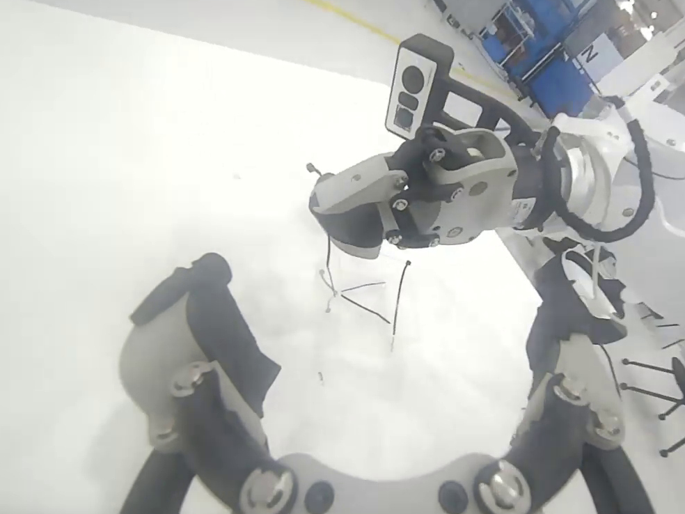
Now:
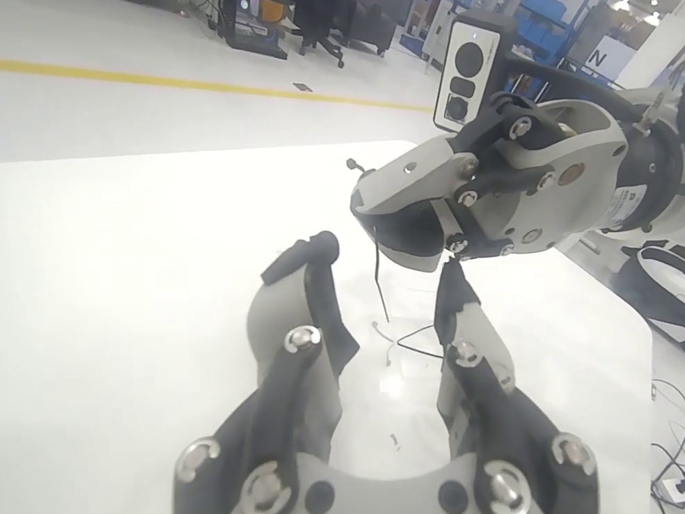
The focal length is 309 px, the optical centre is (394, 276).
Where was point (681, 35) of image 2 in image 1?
[664, 58]
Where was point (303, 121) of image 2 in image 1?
[276, 17]
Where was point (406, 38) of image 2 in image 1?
out of view
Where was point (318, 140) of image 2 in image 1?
[291, 47]
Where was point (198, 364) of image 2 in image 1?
[137, 278]
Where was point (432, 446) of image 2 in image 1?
[354, 386]
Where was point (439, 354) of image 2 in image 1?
[376, 311]
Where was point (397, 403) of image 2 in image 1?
[330, 347]
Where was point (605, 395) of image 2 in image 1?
[500, 366]
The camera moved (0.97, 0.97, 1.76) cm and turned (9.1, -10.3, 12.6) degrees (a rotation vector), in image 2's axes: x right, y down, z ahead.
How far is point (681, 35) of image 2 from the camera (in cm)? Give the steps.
In image 1: (664, 58)
Lens distortion: small
Without the rotation = (664, 58) rotated by (-9.1, 10.3, -12.6) degrees = (682, 35)
Parallax in x = 682 − 681 = 1 px, too small to triangulate
Estimated depth ≈ 427.8 cm
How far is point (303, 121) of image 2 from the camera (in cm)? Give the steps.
In image 1: (276, 17)
Lens distortion: small
Without the rotation = (276, 17) rotated by (-9.1, 10.3, -12.6) degrees = (304, 123)
Parallax in y = 123 − 121 = 2 px, too small to triangulate
Estimated depth ≈ 203.9 cm
